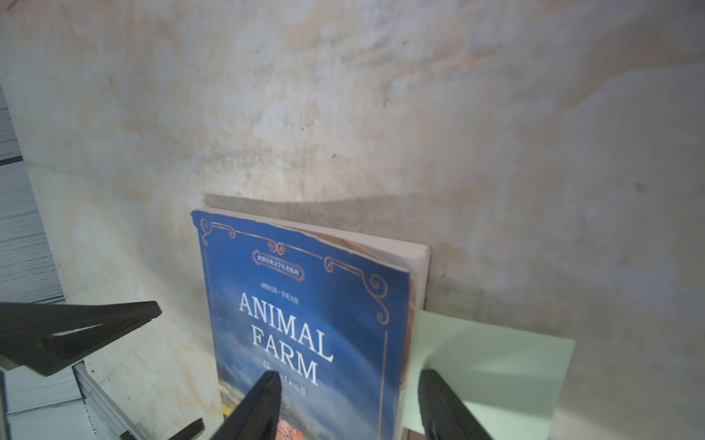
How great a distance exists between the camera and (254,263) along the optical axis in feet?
0.40

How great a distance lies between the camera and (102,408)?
445 millimetres

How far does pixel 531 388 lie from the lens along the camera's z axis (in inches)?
3.54

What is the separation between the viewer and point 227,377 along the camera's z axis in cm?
16.4

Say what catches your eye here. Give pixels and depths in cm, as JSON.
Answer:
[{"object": "green sticky note", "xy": [495, 354], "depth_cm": 9.3}]

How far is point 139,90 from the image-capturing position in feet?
0.57

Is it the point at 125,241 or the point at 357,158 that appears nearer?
the point at 357,158

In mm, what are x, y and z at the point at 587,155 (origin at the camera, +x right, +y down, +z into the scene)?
(67, -20, 70)

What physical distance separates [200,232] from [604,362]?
0.18m

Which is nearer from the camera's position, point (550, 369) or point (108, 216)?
point (550, 369)

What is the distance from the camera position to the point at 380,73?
0.09 meters

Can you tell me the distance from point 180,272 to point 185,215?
5.2 centimetres

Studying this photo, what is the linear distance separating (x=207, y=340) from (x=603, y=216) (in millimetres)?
250

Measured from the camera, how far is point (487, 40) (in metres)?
0.07

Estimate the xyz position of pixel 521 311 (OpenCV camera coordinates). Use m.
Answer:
(0.060, 0.026, 0.086)

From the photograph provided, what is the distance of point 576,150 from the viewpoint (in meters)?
0.07

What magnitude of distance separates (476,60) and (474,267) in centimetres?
6.4

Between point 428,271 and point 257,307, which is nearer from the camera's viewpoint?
point 428,271
